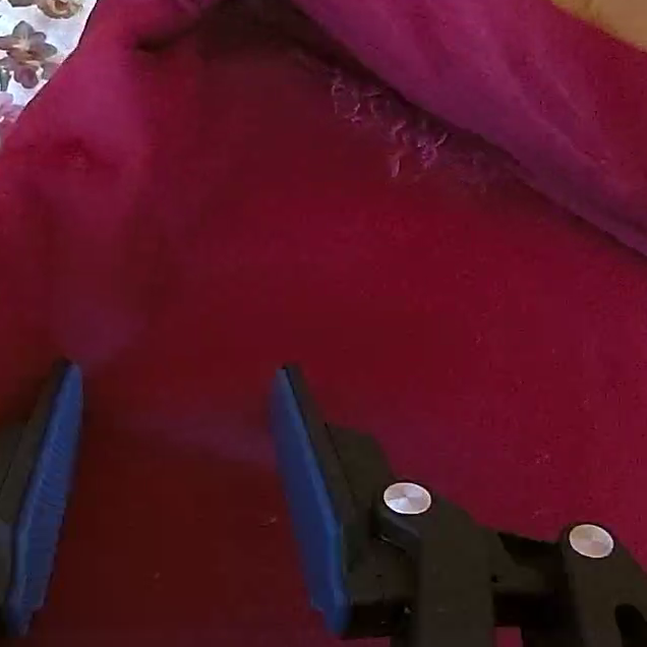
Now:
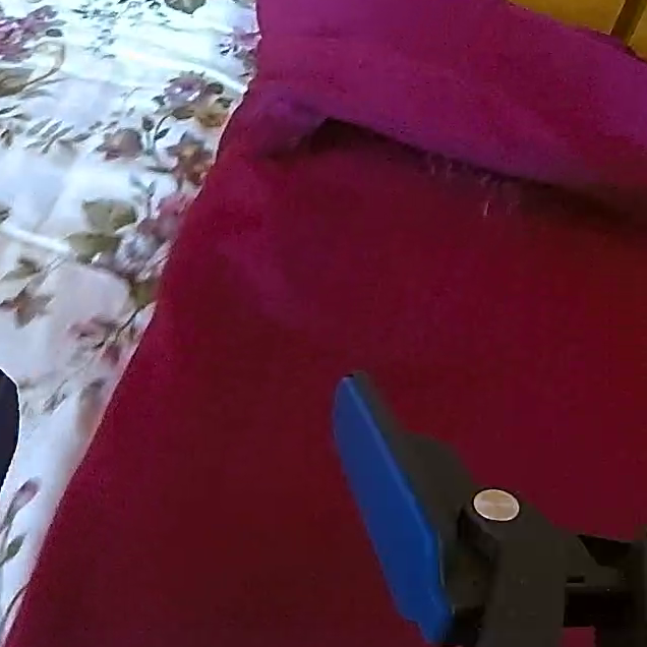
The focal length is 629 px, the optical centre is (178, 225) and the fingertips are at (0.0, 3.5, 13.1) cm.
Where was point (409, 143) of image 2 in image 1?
[327, 43]
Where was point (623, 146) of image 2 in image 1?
[565, 94]
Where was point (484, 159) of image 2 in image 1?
[410, 82]
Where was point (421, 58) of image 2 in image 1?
out of view
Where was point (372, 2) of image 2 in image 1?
out of view
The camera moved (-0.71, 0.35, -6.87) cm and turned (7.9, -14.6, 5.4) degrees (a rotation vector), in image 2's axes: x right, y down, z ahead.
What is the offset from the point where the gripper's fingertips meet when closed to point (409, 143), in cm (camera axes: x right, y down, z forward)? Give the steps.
Match in image 1: (327, 43)
Lens distortion: too large to triangulate
Depth by eye ≈ 25.8 cm
Right of the camera ≈ 10.0 cm
Down from the camera ≈ -3.5 cm
Offset = (right, down, depth) - fingertips = (10.0, -3.5, 25.8) - (0.0, 3.5, 13.1) = (10.0, -7.0, 12.7) cm
If I closed now, would that point be between the fingertips? no
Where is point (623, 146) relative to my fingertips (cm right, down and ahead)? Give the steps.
Match in image 1: (565, 94)
Lens distortion: too large to triangulate
Depth by eye ≈ 25.8 cm
Right of the camera ≈ 22.5 cm
Down from the camera ≈ -4.0 cm
Offset = (right, down, depth) - fingertips = (22.5, -4.0, 25.8) - (0.0, 3.5, 13.1) = (22.5, -7.5, 12.7) cm
If I closed now, would that point be between the fingertips? no
